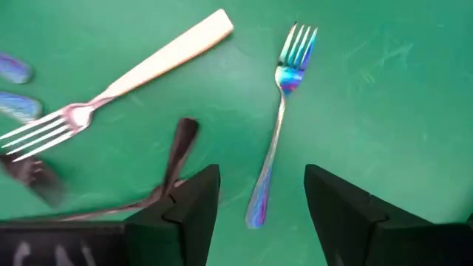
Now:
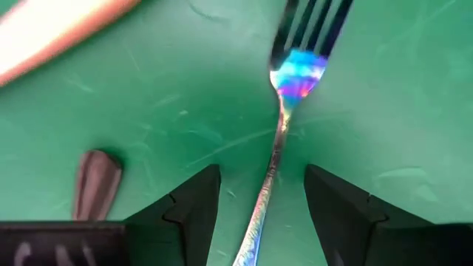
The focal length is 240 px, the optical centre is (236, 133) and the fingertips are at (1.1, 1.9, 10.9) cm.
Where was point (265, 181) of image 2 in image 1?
[274, 138]
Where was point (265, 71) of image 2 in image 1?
[273, 78]
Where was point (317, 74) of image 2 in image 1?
[299, 77]
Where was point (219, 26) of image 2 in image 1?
[250, 57]
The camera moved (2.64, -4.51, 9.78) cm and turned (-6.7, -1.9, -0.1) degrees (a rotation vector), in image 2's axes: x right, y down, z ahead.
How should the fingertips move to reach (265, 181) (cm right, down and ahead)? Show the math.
Same point in image 1: (274, 138)
Lens distortion: small
With the camera's turn undone = (274, 138) rotated by (6.7, 1.9, 0.1) degrees = (282, 110)
Disparity in y = 110 - 181 = -71 px
Pixels from centre = 110 - 133 = -23 px
Depth = (focal length × move down - pixels from centre × move ahead) / disparity = (240 × (-4.51) - (-23) × 9.78) / (-71) = (-1082.4 - (-224.94)) / (-71) = -857.46 / (-71) = 12.1 cm
Right of the camera = (x - centre x) × depth / focal length = (265 - 236) × 12.1 / 240 = 1.5 cm
Down from the camera = (y - centre y) × depth / focal length = (181 - 133) × 12.1 / 240 = 2.4 cm
Offset = (right, down, depth) - fingertips = (1.5, 2.4, 12.1) - (1.1, 1.9, 10.9) = (0.4, 0.5, 1.2) cm
Would closing now pinch that exact spot? maybe
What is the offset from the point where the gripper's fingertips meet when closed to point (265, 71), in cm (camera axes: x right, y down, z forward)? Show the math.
Same point in image 1: (273, 78)
Lens distortion: small
With the camera's turn undone = (273, 78) rotated by (6.7, 1.9, 0.1) degrees = (283, 47)
Disparity in y = 47 - 71 = -24 px
Pixels from centre = 47 - 133 = -86 px
Depth = (focal length × move down - pixels from centre × move ahead) / disparity = (240 × (-4.51) - (-86) × 9.78) / (-24) = (-1082.4 - (-841.08)) / (-24) = -241.32 / (-24) = 10.1 cm
Right of the camera = (x - centre x) × depth / focal length = (265 - 236) × 10.1 / 240 = 1.2 cm
Down from the camera = (y - centre y) × depth / focal length = (71 - 133) × 10.1 / 240 = -2.6 cm
Offset = (right, down, depth) - fingertips = (1.2, -2.6, 10.1) - (1.1, 1.9, 10.9) = (0.1, -4.5, -0.8) cm
Would closing now pinch that exact spot? no
